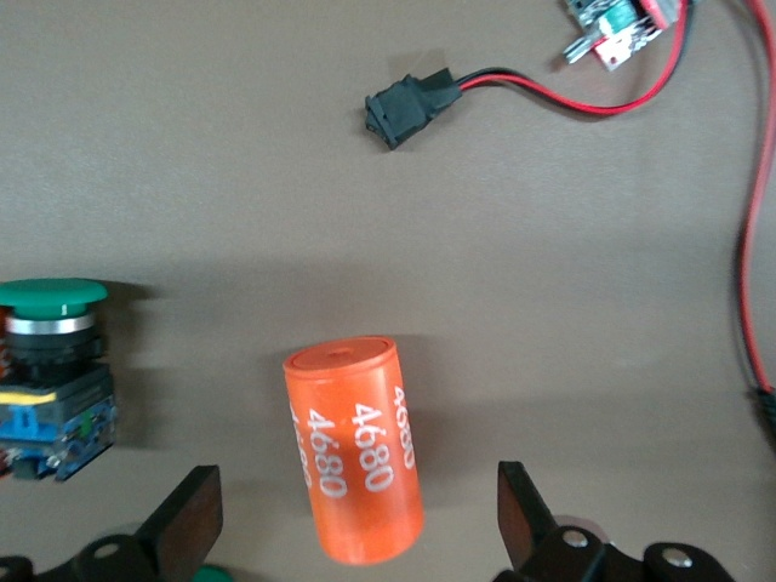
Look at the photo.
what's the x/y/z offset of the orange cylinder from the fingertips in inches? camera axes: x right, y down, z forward (-0.1, -0.2, 0.4)
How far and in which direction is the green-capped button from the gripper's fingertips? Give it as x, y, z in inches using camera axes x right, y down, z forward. (-5.0, -1.4, 0.9)
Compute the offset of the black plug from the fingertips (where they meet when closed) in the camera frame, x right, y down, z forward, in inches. (0.7, -5.4, 0.8)
